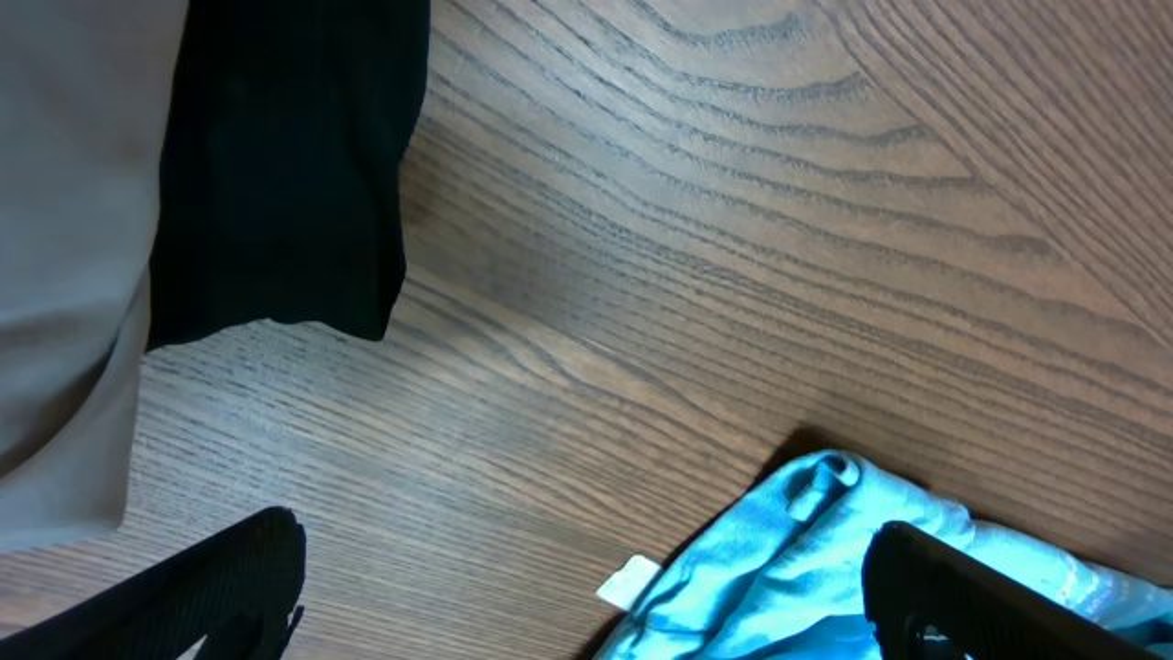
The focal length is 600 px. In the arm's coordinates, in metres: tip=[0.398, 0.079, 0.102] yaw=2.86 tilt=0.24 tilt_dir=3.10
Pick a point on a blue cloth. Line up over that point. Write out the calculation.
Blue cloth: at (756, 598)
Spot straight below the gripper: (508, 306)
Error right in the picture ~ 0.096 m
Error up in the picture ~ -0.134 m
Picture right, in the arm's axes = (cos(yaw), sin(yaw)) = (cos(2.86), sin(2.86)) = (-0.961, 0.278)
Picture up, in the arm's axes = (-sin(yaw), cos(yaw)) = (-0.278, -0.961)
Move = error right * picture right + error up * picture up = 0.096 * (-0.961, 0.278) + (-0.134) * (-0.278, -0.961) = (-0.055, 0.155) m
Target = tip + move = (0.398, 0.079) + (-0.055, 0.155) = (0.343, 0.234) m
Distance to move = sqrt((-0.055)**2 + 0.155**2) = 0.164 m
Lined up already (within 0.02 m)? 0.164 >= 0.02, so no
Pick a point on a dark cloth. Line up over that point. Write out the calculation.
Dark cloth: at (299, 72)
Spot straight below the gripper: (508, 306)
Error right in the picture ~ -0.040 m
Error up in the picture ~ 0.070 m
Picture right, in the arm's axes = (cos(yaw), sin(yaw)) = (cos(2.86), sin(2.86)) = (-0.961, 0.278)
Picture up, in the arm's axes = (-sin(yaw), cos(yaw)) = (-0.278, -0.961)
Move = error right * picture right + error up * picture up = -0.040 * (-0.961, 0.278) + 0.070 * (-0.278, -0.961) = (0.019, -0.078) m
Target = tip + move = (0.398, 0.079) + (0.019, -0.078) = (0.417, 0.001) m
Distance to move = sqrt(0.019**2 + (-0.078)**2) = 0.080 m
Lined up already (within 0.02 m)? 0.080 >= 0.02, so no
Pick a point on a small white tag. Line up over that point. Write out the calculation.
Small white tag: at (625, 585)
Spot straight below the gripper: (508, 306)
Error right in the picture ~ 0.045 m
Error up in the picture ~ -0.133 m
Picture right, in the arm's axes = (cos(yaw), sin(yaw)) = (cos(2.86), sin(2.86)) = (-0.961, 0.278)
Picture up, in the arm's axes = (-sin(yaw), cos(yaw)) = (-0.278, -0.961)
Move = error right * picture right + error up * picture up = 0.045 * (-0.961, 0.278) + (-0.133) * (-0.278, -0.961) = (-0.006, 0.140) m
Target = tip + move = (0.398, 0.079) + (-0.006, 0.140) = (0.392, 0.219) m
Distance to move = sqrt((-0.006)**2 + 0.140**2) = 0.140 m
Lined up already (within 0.02 m)? 0.140 >= 0.02, so no
